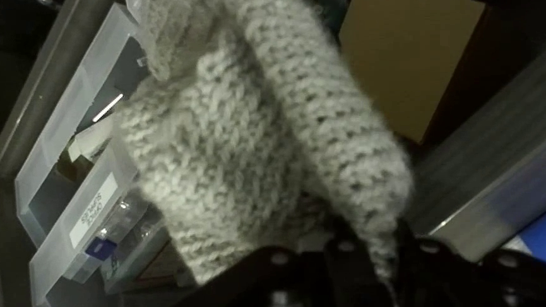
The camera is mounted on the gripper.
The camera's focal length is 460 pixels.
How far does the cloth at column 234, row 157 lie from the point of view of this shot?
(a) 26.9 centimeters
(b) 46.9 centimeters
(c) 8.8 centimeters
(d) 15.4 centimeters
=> (d)
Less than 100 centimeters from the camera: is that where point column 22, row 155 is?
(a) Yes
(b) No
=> (a)
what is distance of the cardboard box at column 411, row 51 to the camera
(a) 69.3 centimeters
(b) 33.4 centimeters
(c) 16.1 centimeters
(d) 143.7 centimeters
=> (b)
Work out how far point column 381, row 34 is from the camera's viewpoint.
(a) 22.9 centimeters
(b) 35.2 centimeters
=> (b)
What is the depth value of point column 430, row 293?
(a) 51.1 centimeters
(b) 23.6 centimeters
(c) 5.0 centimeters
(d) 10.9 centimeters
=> (d)
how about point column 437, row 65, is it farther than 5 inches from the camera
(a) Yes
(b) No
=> (a)
